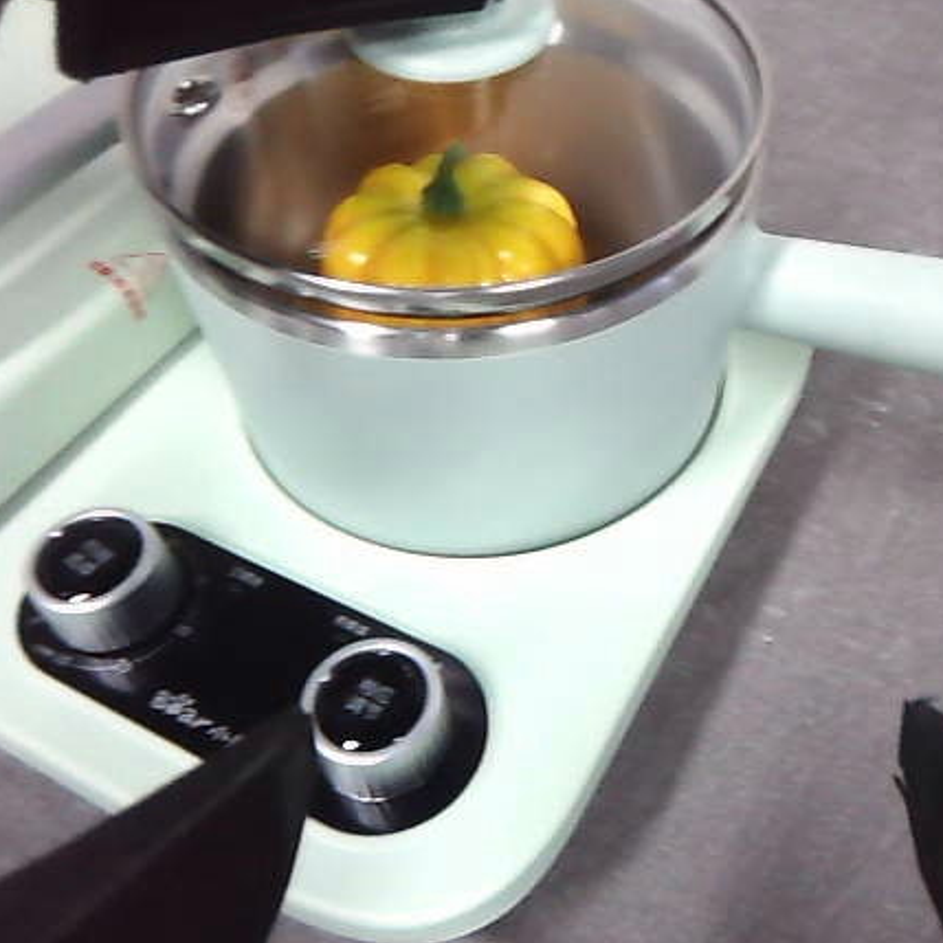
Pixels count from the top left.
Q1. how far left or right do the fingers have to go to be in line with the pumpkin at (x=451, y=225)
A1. Around 45 mm left.

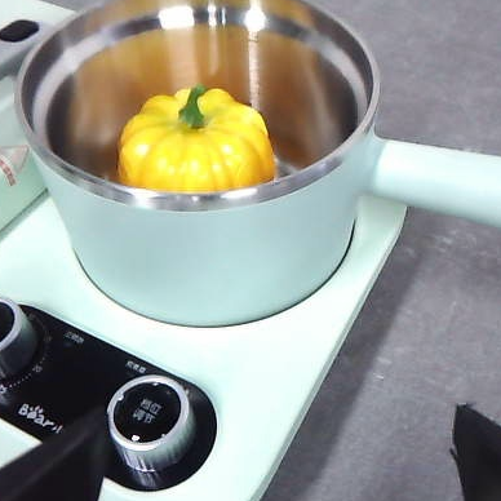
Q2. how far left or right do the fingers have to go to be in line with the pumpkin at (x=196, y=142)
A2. Around 41 mm left.

